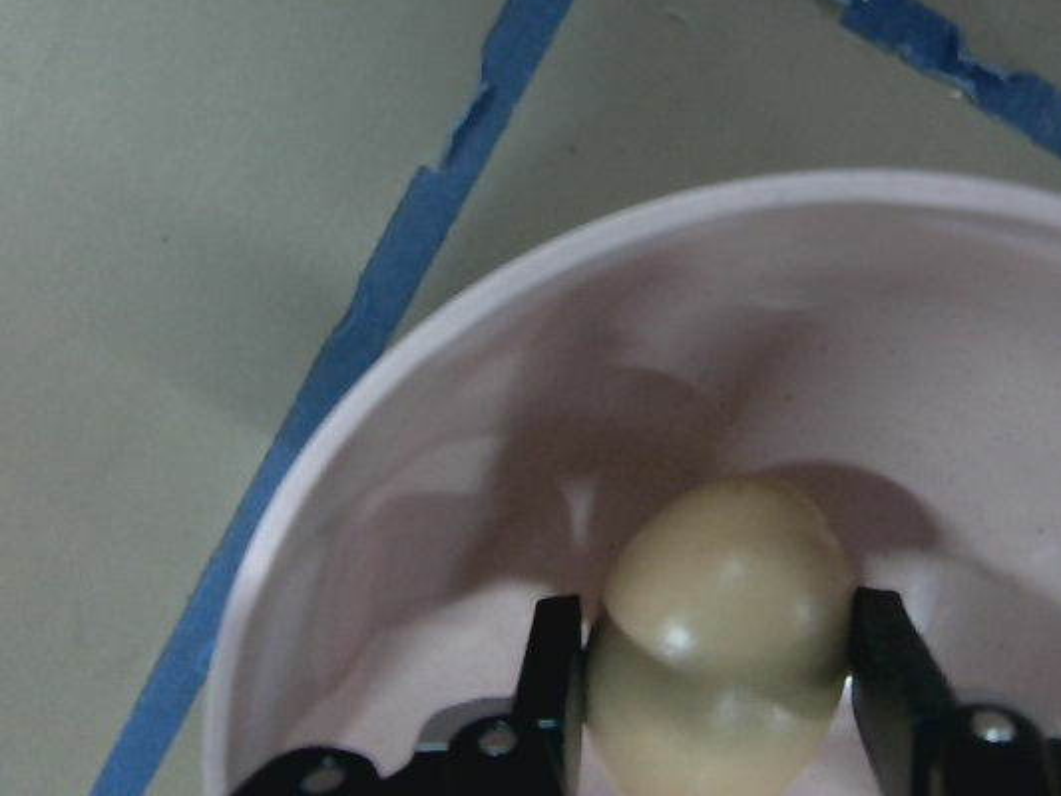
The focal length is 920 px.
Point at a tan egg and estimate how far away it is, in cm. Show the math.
Pixel: (727, 635)
Edges: (593, 625), (844, 655)
Size in the image = sqrt((844 - 593)^2 + (655 - 625)^2) = 253 px
Actual size ≈ 4.0 cm
Depth = focal length * actual size / size in the image = 920 * 4.0 / 253 = 14.5 cm
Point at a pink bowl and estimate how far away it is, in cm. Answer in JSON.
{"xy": [998, 357], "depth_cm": 14.7}
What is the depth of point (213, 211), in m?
0.166
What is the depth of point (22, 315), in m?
0.170
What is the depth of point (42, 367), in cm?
17.2
